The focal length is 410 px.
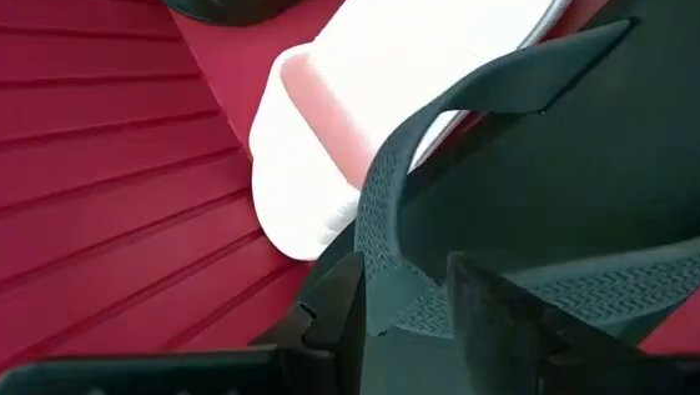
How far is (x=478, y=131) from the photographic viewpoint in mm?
186

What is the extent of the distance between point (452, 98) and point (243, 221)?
18.9 cm

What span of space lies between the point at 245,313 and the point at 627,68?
0.241 m

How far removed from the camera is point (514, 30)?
0.544 ft

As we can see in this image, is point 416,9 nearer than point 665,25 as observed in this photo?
No

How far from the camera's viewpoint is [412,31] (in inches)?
7.44

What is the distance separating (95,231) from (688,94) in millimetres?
275

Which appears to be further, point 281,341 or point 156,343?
point 156,343

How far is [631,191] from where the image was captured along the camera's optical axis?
0.522ft

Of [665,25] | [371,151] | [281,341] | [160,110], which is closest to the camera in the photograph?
[281,341]

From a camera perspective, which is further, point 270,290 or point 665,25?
point 270,290

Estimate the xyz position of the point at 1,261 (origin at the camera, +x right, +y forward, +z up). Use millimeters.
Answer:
(-154, 185, -28)

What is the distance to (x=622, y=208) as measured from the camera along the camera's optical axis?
0.162 metres

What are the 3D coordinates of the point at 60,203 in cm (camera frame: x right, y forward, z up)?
(-14.7, 21.0, -0.3)

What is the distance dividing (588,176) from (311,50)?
15.1cm

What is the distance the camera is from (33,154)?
210 millimetres

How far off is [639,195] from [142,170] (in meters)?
0.260

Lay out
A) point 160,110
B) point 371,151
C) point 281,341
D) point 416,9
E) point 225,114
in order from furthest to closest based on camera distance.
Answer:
point 225,114, point 160,110, point 371,151, point 416,9, point 281,341

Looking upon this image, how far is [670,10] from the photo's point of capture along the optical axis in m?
0.140

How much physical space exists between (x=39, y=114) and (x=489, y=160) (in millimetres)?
234

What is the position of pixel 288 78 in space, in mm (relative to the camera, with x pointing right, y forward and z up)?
(-32, 212, 62)

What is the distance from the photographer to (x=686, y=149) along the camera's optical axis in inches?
5.78

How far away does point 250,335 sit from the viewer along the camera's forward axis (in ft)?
0.844
